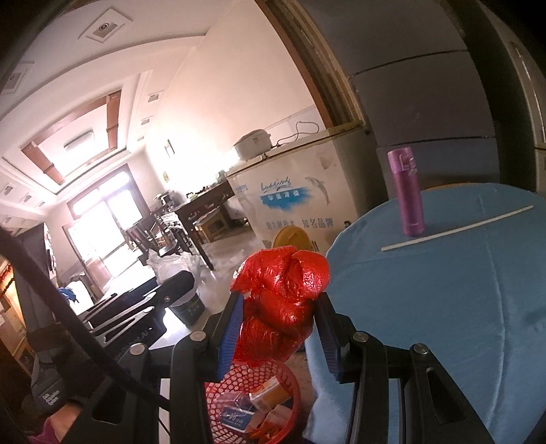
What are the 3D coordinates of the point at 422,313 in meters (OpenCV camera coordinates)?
(0.250, 0.125, 0.277)

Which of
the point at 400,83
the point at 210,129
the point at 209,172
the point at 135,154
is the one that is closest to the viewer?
the point at 400,83

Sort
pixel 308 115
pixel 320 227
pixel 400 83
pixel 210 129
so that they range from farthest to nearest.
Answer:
pixel 210 129 → pixel 308 115 → pixel 320 227 → pixel 400 83

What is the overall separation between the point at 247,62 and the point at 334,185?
1.714m

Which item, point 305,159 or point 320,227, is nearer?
point 305,159

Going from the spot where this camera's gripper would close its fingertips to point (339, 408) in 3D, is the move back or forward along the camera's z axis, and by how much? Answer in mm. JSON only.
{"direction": "forward", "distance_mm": 81}

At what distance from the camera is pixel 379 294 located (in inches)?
14.24

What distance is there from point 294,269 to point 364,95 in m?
0.893

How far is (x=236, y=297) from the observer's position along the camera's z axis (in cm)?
11.1

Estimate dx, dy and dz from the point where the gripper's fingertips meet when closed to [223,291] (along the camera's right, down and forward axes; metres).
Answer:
(-0.487, 0.444, 1.734)

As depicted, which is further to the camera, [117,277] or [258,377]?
[117,277]

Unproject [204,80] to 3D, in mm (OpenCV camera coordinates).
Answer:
(-944, -2111, 2065)

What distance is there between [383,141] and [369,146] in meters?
0.649

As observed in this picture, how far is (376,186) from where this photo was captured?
1.324 meters

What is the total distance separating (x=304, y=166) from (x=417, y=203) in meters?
0.860

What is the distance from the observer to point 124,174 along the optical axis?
4.500 meters

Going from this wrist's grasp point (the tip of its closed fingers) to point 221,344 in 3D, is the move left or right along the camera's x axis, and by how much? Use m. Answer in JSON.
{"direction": "left", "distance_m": 0.023}

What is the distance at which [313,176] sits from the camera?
3.879 feet

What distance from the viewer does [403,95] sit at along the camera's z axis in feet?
1.818

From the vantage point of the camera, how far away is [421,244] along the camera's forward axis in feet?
1.366

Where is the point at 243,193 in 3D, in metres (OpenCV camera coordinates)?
(-0.272, -0.385, 1.722)

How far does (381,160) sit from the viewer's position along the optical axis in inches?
31.74

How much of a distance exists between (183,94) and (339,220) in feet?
10.093

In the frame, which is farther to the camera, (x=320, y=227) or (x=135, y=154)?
(x=135, y=154)

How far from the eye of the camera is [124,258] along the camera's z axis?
4.551 metres

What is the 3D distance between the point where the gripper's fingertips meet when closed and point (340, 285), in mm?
345

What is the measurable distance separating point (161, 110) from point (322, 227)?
154.29 inches
